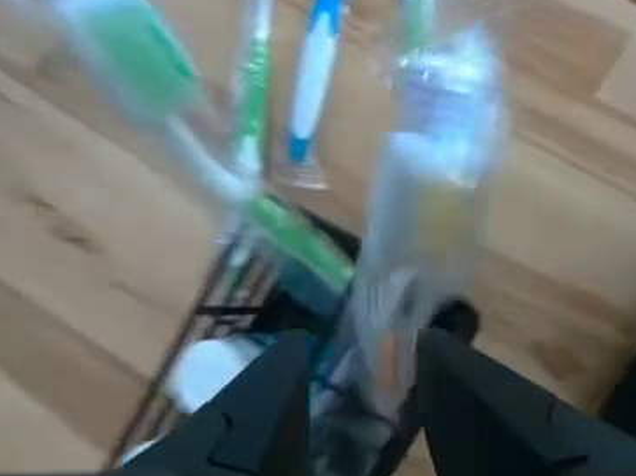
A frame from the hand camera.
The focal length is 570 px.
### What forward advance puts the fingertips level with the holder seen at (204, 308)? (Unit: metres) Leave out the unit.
0.144

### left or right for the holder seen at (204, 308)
left

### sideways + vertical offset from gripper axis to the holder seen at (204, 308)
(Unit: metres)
0.064 left and 0.064 down

